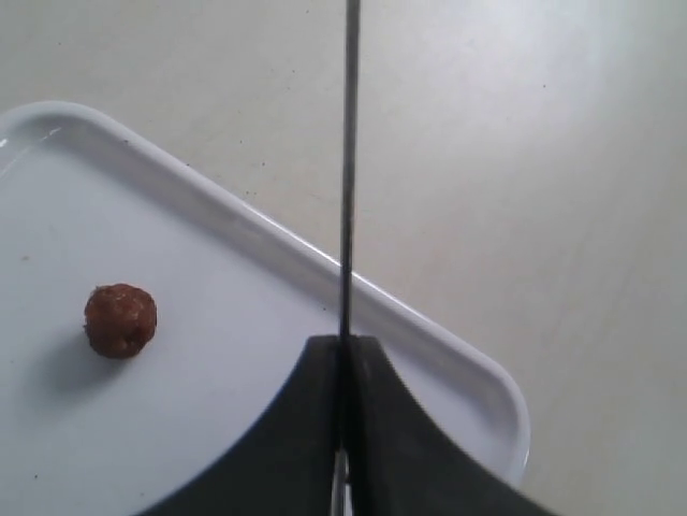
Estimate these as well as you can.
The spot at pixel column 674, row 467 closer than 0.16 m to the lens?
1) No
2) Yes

1

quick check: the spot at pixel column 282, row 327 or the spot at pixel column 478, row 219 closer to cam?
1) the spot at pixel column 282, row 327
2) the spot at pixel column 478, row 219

1

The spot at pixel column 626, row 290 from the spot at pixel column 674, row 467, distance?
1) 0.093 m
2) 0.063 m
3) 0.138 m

1

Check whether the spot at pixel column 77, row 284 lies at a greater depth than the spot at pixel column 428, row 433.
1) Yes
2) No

1

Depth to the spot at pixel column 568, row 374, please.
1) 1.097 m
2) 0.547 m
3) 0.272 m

3

